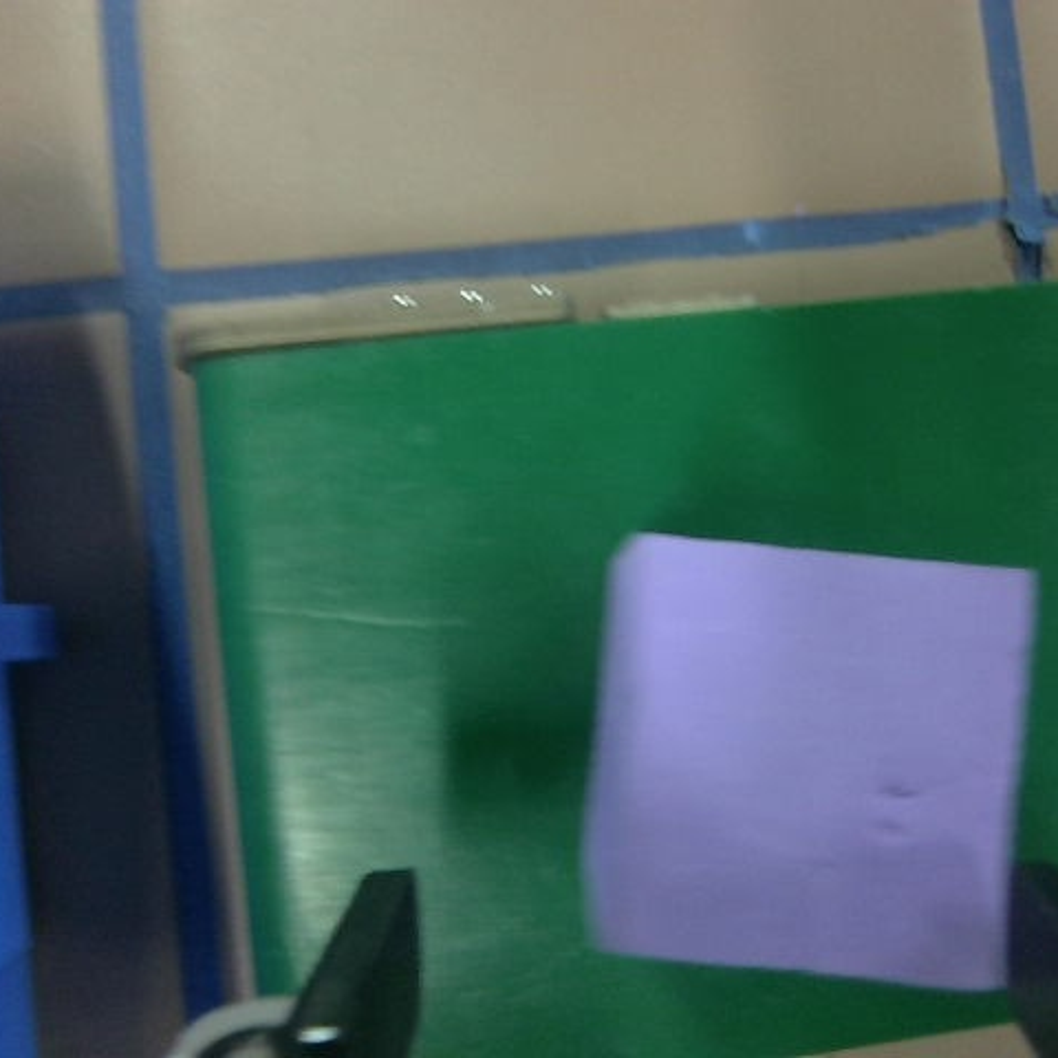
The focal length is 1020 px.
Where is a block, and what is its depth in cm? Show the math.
Location: (807, 761)
Opposite edges: (788, 971), (829, 552)
Span in pixels = √((829 − 788)² + (971 − 552)²) = 421 px
True span ≈ 7.5 cm
Depth = focal length × true span ÷ span in pixels = 1020 × 7.5 ÷ 421 = 18.2 cm
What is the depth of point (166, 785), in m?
0.262
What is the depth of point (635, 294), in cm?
27.7
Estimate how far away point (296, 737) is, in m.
0.198
